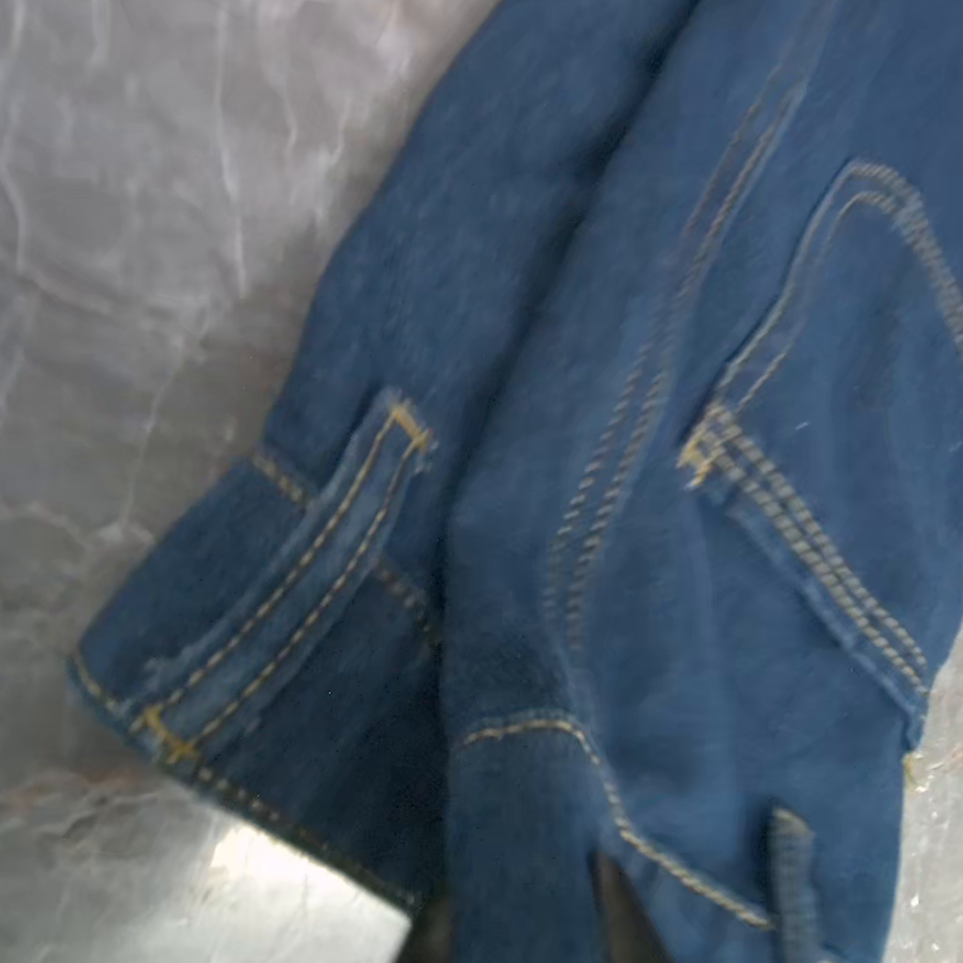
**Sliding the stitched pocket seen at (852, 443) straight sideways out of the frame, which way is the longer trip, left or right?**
Left.

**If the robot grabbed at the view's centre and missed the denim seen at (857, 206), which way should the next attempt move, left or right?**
Right.

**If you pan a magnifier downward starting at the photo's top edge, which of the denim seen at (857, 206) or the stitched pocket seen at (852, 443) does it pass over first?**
The denim.

